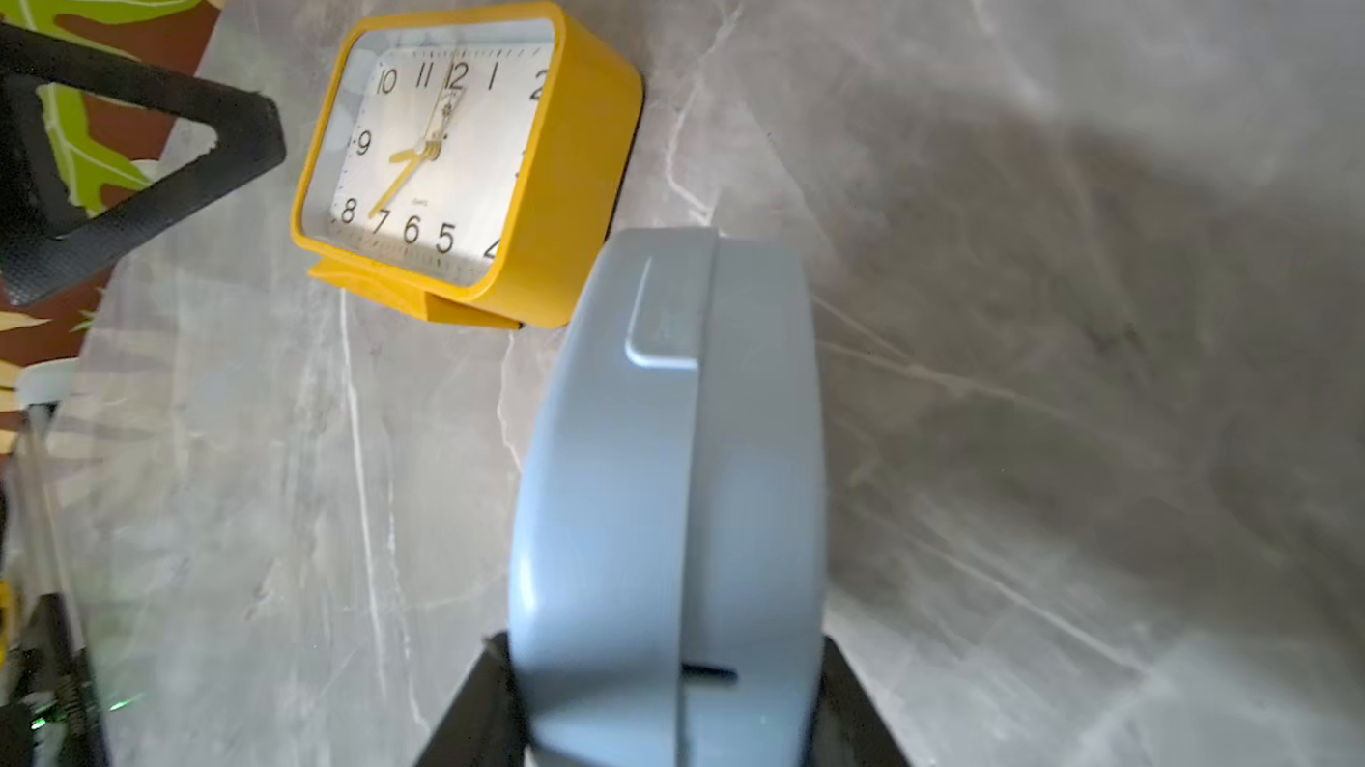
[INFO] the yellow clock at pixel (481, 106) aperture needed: 4.1 in
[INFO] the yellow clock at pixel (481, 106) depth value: 9.6 in
